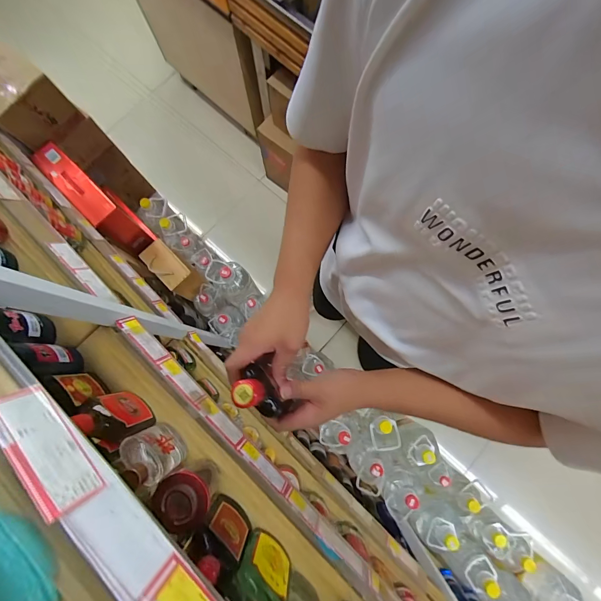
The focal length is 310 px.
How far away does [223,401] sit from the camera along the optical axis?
0.749 m

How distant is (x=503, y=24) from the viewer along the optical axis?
14.5 centimetres

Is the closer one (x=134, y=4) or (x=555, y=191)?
(x=555, y=191)

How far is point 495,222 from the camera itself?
207mm

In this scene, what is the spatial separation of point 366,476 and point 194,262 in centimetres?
106.8

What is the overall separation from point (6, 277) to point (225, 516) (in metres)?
0.378

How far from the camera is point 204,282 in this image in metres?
1.324

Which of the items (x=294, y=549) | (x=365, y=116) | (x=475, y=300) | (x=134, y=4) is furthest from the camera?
(x=134, y=4)

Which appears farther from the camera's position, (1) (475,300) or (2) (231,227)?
(2) (231,227)

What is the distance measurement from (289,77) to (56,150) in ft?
2.613

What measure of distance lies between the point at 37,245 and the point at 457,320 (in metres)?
0.654

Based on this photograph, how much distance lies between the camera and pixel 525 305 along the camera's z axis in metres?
0.221

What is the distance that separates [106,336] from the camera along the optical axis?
0.509 metres

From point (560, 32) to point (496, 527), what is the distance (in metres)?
1.487

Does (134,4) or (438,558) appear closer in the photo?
(438,558)

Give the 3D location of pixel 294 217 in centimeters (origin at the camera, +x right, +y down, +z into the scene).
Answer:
(-0.7, -10.4, 39.2)

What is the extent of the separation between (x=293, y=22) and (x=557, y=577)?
1.932 meters

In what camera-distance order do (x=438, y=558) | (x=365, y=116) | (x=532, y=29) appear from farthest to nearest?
(x=438, y=558) → (x=365, y=116) → (x=532, y=29)

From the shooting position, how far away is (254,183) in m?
1.629

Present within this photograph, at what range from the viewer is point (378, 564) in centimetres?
68.2

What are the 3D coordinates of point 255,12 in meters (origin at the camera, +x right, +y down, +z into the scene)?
(-0.123, -0.793, 0.864)

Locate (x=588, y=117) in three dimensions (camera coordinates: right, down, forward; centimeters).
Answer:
(13.0, -8.3, 14.2)

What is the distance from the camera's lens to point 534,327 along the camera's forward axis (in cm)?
22.2
